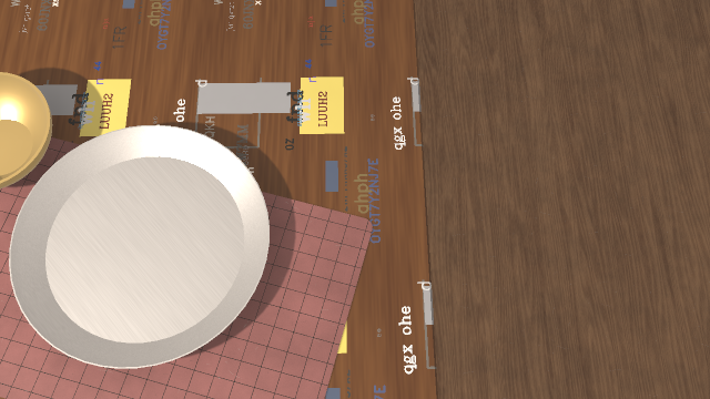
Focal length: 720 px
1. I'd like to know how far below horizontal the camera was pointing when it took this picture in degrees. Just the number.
67
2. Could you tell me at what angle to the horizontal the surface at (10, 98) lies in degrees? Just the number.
47
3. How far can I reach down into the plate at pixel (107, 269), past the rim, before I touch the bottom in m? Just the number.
0.019
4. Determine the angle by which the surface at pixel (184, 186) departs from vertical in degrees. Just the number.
90
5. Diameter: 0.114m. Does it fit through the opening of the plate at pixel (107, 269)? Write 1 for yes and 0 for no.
1
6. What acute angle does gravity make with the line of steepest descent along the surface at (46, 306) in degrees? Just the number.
55
